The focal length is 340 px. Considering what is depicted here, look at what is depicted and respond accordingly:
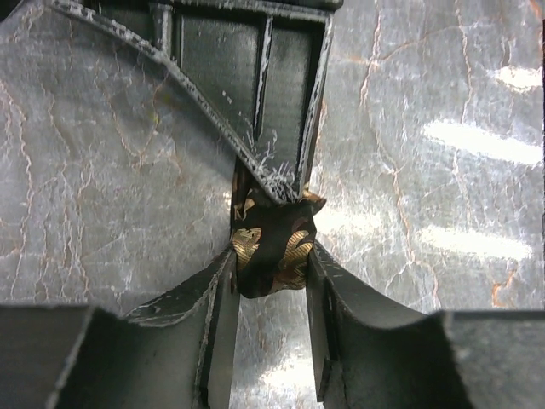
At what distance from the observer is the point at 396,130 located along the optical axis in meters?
0.20

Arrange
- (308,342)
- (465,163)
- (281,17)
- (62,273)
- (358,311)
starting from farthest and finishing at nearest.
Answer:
(465,163)
(308,342)
(62,273)
(281,17)
(358,311)

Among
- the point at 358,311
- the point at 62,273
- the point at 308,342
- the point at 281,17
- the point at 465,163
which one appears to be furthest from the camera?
the point at 465,163

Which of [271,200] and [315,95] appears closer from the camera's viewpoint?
[315,95]

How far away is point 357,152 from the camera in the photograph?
19.2 centimetres

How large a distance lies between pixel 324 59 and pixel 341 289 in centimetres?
8.9

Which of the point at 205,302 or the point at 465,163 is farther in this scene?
the point at 465,163

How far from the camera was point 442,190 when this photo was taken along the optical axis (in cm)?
20.3

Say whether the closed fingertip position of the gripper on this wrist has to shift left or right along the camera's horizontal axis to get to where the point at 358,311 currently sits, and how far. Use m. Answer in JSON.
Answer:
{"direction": "right", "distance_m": 0.020}

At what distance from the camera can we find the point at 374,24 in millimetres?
210

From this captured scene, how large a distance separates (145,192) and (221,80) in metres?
0.06

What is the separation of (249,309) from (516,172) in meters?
0.20

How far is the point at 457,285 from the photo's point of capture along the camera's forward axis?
7.69 inches

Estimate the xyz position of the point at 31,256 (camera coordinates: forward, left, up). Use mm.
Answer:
(142, 106, -22)

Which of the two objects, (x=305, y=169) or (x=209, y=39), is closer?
(x=209, y=39)

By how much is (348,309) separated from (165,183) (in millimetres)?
118

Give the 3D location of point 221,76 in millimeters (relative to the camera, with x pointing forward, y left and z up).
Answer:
(135, 23, 52)

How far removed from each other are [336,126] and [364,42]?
0.202 ft

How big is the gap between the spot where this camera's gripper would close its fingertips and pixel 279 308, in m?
0.04

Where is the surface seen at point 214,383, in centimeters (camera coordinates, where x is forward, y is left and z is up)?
(8.1, 1.6, -4.3)

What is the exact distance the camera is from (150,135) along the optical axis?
0.16m

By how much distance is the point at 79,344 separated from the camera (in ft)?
0.11

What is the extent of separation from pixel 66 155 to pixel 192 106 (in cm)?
6.3

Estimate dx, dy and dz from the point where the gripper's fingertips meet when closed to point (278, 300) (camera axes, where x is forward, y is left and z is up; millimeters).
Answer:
(17, -2, -29)

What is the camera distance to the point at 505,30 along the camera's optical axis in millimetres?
241

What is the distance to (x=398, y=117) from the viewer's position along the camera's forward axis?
0.20 meters

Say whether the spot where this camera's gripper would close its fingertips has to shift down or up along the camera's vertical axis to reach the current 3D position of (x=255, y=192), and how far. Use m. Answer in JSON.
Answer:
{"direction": "up", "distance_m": 0.025}
